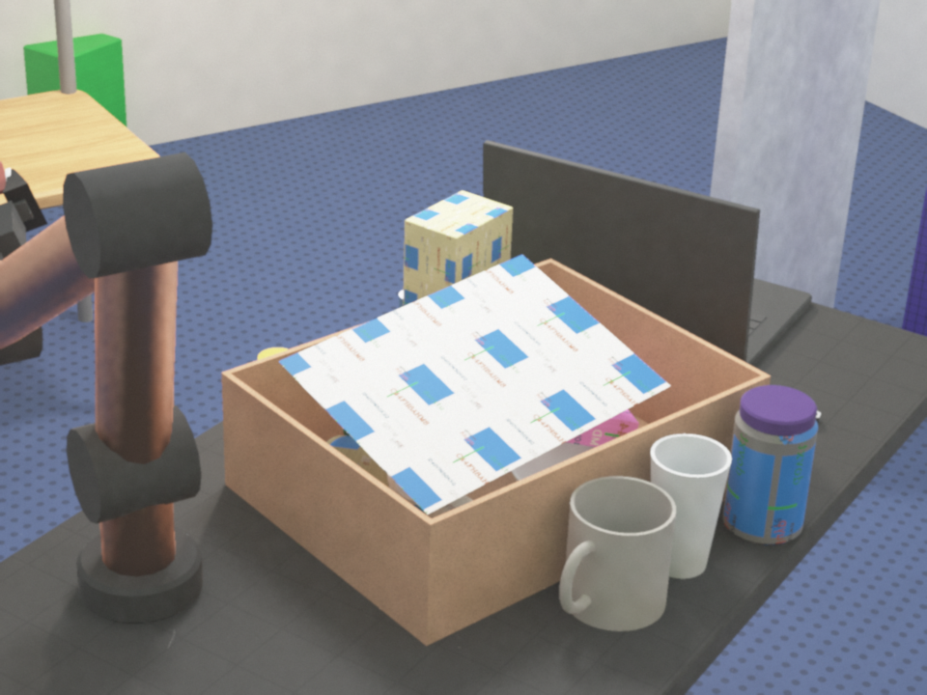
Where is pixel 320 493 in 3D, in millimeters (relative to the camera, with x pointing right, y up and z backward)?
(-123, -125, -1537)

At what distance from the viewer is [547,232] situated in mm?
1915

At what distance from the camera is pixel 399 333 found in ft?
5.414

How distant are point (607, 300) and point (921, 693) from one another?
3.461 feet

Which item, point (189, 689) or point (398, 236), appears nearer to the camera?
point (189, 689)

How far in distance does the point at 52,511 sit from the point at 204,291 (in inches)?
31.26

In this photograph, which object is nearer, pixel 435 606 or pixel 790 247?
pixel 435 606

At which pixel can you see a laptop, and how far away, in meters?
(646, 245), 1.856 meters

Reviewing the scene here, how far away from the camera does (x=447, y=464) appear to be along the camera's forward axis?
1541 millimetres

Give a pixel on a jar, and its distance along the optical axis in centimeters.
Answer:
[771,464], 156.8 centimeters

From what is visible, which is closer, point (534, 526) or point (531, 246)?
point (534, 526)

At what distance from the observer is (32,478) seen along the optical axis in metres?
2.938

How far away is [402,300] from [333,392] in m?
0.346

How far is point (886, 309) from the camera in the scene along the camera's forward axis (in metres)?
3.580

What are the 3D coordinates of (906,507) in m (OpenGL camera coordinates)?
(0.729, -0.263, -2.955)

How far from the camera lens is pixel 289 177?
13.285ft

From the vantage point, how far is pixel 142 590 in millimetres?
1468

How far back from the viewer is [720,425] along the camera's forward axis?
1622 millimetres

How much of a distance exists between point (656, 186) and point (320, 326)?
5.537 ft
